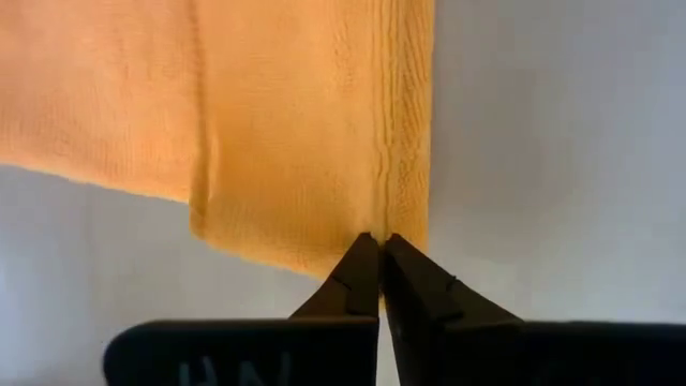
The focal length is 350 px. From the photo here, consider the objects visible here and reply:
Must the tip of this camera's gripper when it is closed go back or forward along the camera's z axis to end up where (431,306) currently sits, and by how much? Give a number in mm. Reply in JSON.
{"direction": "back", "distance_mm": 46}

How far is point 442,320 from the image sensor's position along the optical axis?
0.059 m

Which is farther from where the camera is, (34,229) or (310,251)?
(34,229)

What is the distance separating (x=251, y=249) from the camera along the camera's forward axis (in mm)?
139

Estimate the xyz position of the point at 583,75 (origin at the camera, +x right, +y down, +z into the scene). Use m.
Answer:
(0.074, -0.038, 0.107)

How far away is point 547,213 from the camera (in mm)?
122

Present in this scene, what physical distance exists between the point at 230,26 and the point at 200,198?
0.065 metres

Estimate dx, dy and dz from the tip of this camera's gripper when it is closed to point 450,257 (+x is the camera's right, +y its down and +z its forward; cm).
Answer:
(3.0, 0.5, 2.4)

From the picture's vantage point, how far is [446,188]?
12.5 centimetres

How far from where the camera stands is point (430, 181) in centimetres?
12.5

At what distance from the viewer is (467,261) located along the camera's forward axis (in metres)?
0.133

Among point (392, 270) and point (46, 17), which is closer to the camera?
point (392, 270)

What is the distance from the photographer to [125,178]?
142 mm

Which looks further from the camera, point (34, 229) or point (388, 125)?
point (34, 229)

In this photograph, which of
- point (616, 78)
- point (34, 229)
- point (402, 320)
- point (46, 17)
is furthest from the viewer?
point (34, 229)

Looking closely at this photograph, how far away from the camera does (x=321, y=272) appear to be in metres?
0.134

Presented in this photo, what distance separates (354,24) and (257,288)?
0.113 m

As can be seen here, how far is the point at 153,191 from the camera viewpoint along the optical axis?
14.3 cm

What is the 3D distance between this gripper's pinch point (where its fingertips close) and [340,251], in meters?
0.021

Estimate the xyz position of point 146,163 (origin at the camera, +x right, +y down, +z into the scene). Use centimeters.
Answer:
(-8.0, -1.3, 13.8)

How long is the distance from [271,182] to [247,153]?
0.046 ft

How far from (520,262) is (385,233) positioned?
2.17 inches

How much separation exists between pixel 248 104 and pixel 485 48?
8.2 centimetres

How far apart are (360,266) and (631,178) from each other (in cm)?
10.0

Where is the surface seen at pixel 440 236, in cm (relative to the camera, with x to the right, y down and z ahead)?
(3.6, 1.5, 13.1)

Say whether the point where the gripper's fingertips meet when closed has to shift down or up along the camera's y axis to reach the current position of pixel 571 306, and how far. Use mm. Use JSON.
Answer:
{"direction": "down", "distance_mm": 23}

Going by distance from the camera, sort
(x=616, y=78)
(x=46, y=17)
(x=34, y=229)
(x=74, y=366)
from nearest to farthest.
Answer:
(x=616, y=78) < (x=46, y=17) < (x=34, y=229) < (x=74, y=366)
